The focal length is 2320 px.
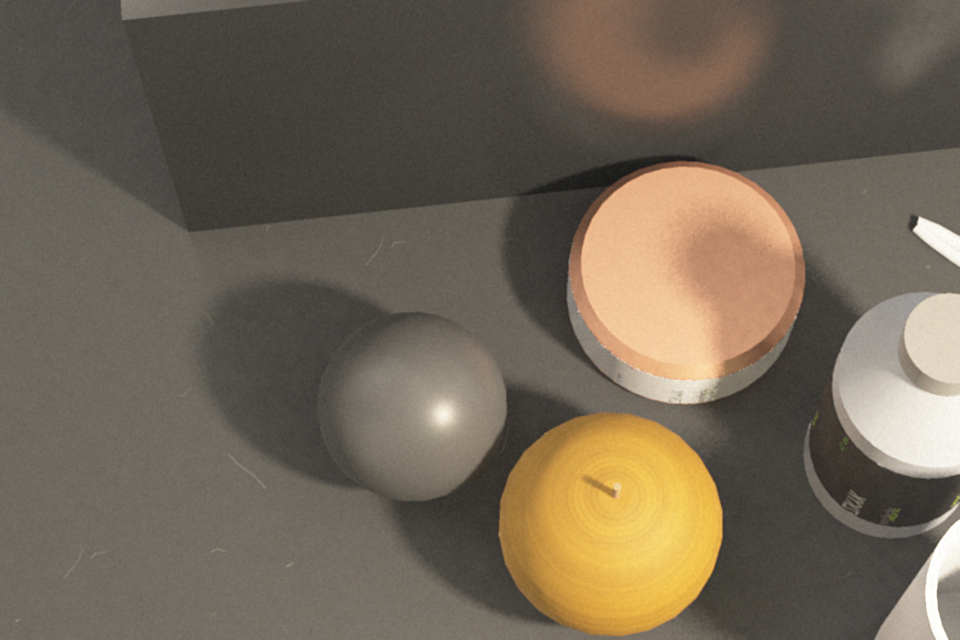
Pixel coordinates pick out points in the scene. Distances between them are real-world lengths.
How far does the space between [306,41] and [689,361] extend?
0.183 m

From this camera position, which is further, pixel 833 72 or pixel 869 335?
pixel 833 72

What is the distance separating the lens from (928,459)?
0.750 m

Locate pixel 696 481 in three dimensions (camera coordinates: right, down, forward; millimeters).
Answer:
(73, 54, 780)

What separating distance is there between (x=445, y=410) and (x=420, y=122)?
4.07 inches

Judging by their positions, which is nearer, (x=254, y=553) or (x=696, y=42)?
(x=696, y=42)

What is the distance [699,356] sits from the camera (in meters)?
0.821

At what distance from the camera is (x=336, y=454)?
80.4 cm

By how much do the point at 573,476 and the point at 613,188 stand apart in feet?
0.415

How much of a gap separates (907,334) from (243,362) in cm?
25.8

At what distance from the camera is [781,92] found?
0.823 meters

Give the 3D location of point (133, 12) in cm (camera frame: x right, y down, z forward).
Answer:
(-10.7, -9.5, 71.9)

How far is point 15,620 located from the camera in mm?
825

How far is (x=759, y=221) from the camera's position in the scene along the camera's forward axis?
0.840 metres

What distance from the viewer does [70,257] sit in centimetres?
87.3

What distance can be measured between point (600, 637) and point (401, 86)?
20.7 centimetres

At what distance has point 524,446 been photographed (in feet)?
2.778

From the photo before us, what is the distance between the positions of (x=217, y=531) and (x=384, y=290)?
110mm

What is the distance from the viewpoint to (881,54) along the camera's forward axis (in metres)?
0.804

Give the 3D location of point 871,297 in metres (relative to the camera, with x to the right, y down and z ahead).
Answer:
(0.146, -0.008, 0.867)
